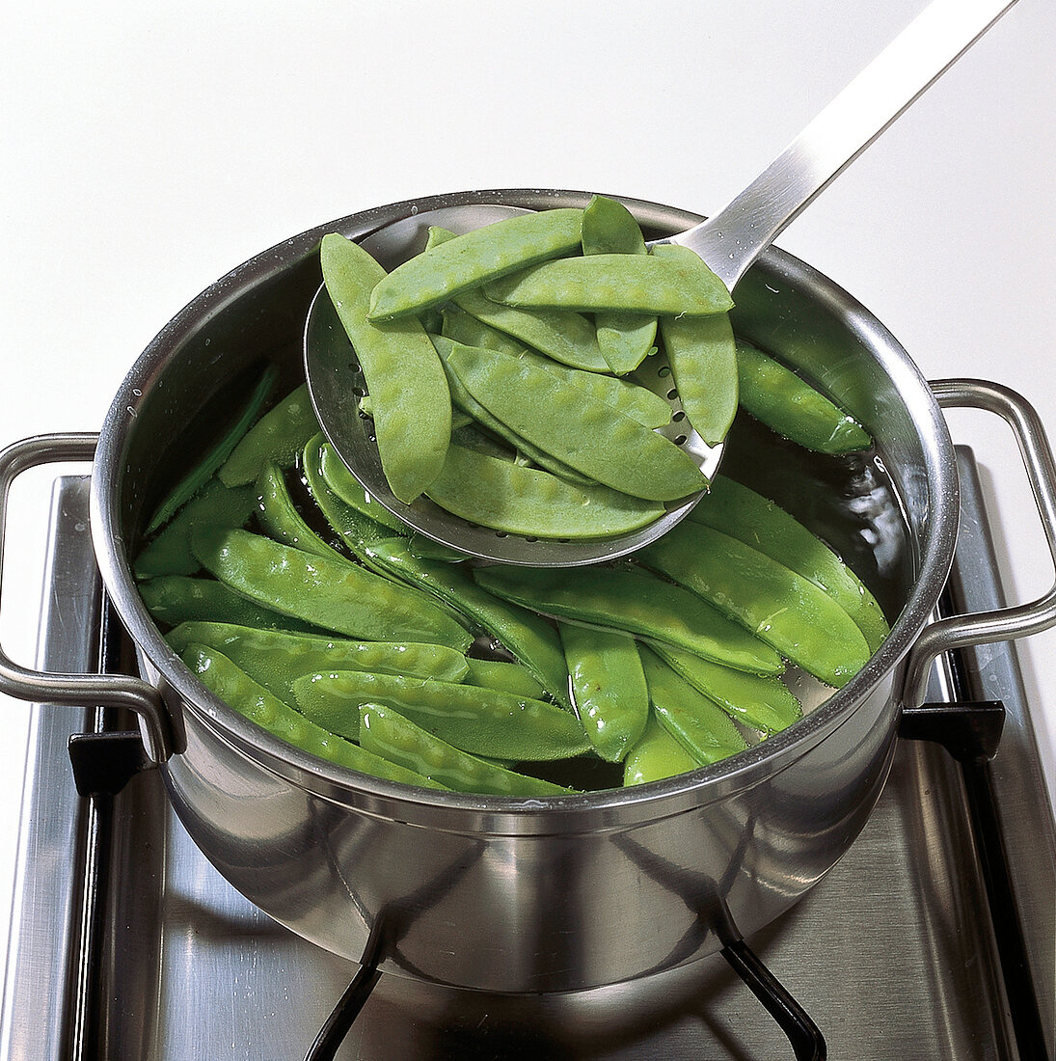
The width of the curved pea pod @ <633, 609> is 19 mm.
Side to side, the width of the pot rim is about 216 mm.
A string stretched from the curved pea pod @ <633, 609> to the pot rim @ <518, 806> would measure 122 mm.
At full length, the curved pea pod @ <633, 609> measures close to 95 mm.
